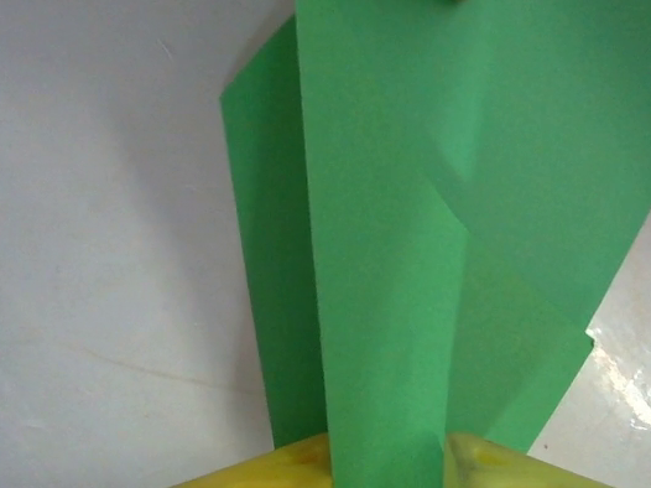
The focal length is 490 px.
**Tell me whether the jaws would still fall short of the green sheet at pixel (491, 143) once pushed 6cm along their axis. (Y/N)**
N.

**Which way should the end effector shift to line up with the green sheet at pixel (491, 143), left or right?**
Right.

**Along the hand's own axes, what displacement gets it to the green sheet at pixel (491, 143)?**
Right 2.1cm, up 5.0cm and forward 4.8cm.

